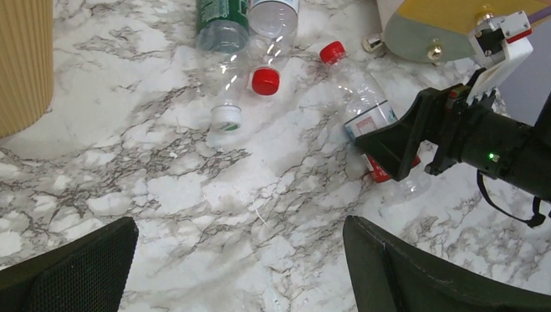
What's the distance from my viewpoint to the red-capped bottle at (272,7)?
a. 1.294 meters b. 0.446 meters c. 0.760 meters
b
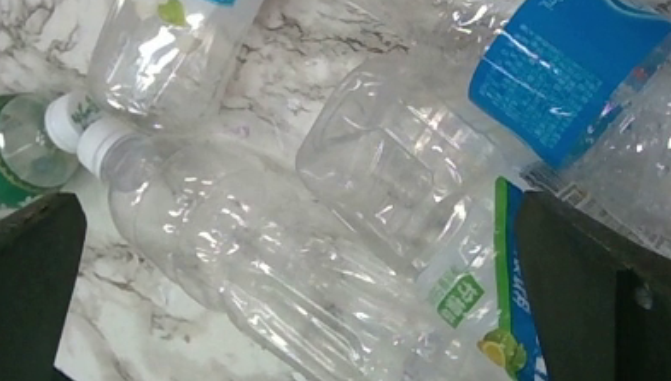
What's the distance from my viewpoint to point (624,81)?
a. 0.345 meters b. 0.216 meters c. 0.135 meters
b
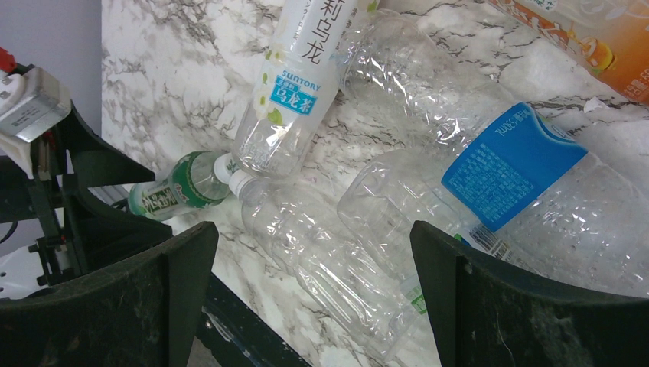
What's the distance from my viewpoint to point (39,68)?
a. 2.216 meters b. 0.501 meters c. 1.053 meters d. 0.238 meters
d
